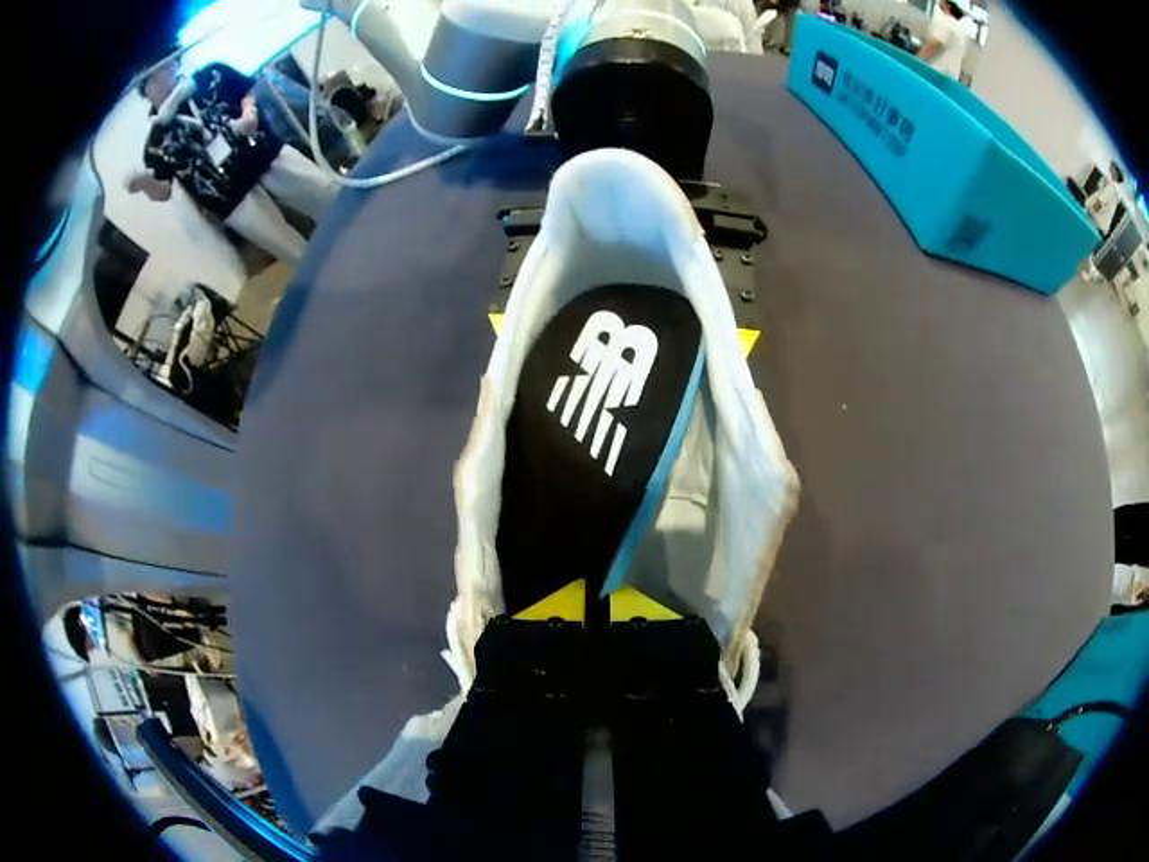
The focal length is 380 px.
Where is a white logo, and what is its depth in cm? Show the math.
Location: (616, 354)
Edge pixels: (563, 375), (637, 403)
Size in the image = sqrt((637 - 563)**2 + (403 - 375)**2) = 79 px
Real size ~ 2.4 cm
Depth = focal length * real size / size in the image = 380 * 2.4 / 79 = 11.5 cm
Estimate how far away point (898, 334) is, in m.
0.188
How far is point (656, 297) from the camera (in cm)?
11.8
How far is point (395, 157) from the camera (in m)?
0.340
